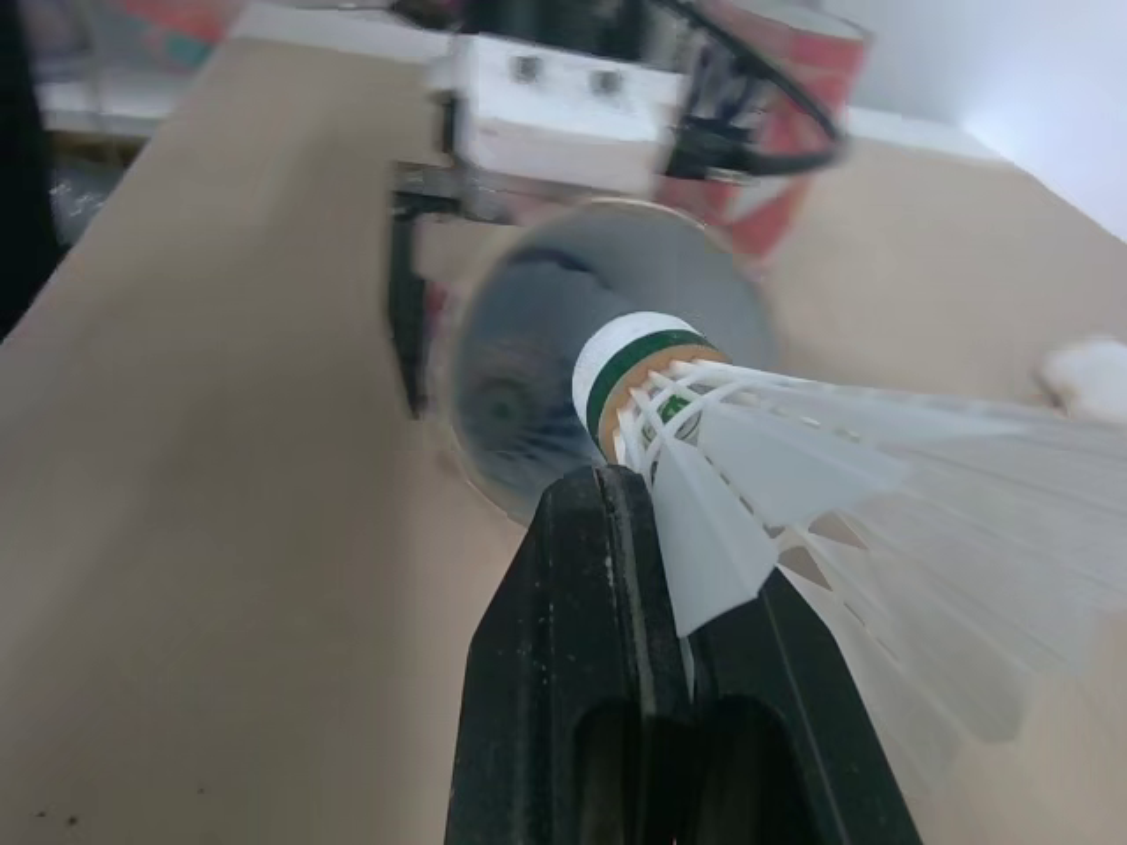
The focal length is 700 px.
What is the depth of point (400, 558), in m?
0.222
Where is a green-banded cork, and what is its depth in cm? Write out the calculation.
Pixel: (640, 344)
Edge pixels: (580, 416), (687, 324)
Apparent span = sqrt((687 - 580)^2 + (416 - 324)^2) = 141 px
Physical span: about 2.4 cm
Distance from the camera = focal length * physical span / apparent span = 700 * 2.4 / 141 = 11.9 cm
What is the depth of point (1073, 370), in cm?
35.7
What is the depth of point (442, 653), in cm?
20.1
